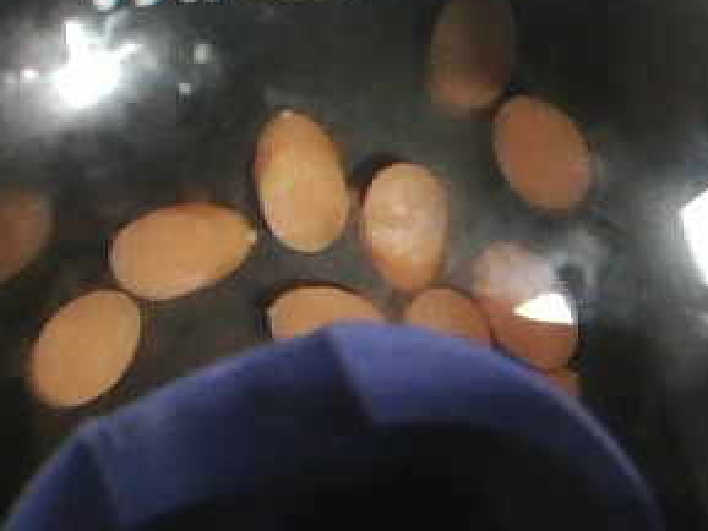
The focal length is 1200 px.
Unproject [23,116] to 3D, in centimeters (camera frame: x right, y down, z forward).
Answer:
(-4.2, -1.9, 15.1)

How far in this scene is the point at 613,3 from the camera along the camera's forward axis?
14.6 cm

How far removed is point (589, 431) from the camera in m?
0.094

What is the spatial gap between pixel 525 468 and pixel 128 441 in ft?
0.100

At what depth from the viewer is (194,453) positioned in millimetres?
92

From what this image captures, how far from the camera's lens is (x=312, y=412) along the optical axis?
9.3cm

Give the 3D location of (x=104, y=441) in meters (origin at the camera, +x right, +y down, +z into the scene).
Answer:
(-0.019, 0.013, 0.091)

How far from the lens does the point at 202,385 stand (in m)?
0.092

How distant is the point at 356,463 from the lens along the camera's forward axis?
0.308ft

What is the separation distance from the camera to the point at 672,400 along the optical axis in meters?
0.108

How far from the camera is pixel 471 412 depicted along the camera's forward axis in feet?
0.306

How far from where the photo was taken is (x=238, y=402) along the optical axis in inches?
3.63

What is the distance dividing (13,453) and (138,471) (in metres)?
0.014

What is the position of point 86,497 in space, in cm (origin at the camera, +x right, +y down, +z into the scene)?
(-2.0, 1.7, 9.1)
